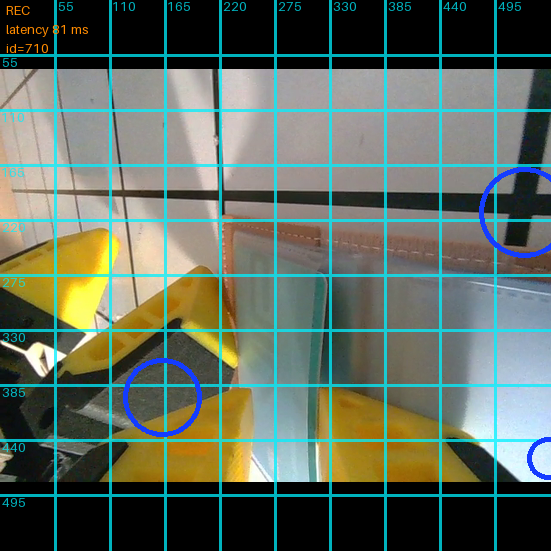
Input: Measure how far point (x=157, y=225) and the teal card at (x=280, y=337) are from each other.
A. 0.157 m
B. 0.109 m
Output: B
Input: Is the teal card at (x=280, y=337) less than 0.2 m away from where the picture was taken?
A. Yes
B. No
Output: A
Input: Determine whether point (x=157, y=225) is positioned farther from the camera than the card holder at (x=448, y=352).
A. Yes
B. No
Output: A
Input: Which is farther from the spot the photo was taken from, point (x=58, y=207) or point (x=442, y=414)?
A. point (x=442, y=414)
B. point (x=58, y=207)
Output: B
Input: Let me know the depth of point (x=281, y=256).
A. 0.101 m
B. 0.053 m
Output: A
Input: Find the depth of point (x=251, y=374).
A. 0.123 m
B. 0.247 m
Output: A
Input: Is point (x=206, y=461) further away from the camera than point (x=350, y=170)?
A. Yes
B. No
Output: B
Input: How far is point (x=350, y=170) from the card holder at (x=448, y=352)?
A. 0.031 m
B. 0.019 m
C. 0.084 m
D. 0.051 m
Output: D
